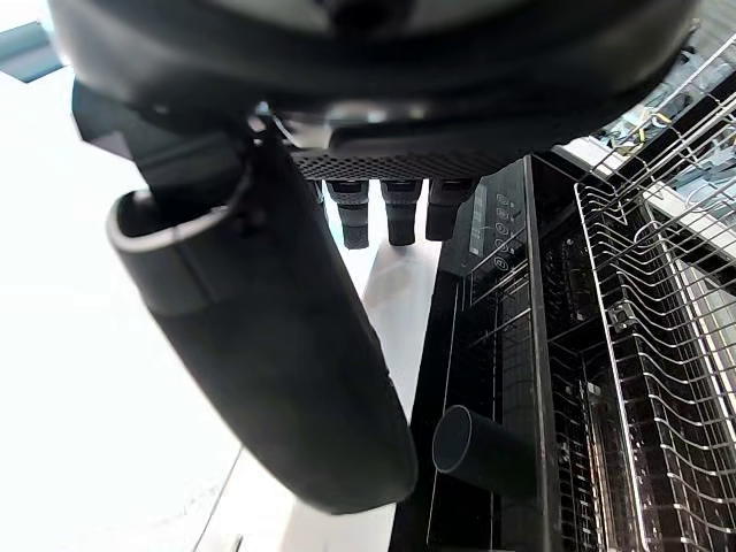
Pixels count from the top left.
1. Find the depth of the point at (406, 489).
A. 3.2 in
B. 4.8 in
A
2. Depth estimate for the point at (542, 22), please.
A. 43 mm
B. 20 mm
A
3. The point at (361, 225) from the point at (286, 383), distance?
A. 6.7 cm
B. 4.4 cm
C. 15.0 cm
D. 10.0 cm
D
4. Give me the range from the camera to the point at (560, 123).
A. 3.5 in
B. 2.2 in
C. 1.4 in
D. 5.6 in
B
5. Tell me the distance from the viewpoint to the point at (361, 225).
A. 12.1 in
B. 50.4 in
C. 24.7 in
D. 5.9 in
D
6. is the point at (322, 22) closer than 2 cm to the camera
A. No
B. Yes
A
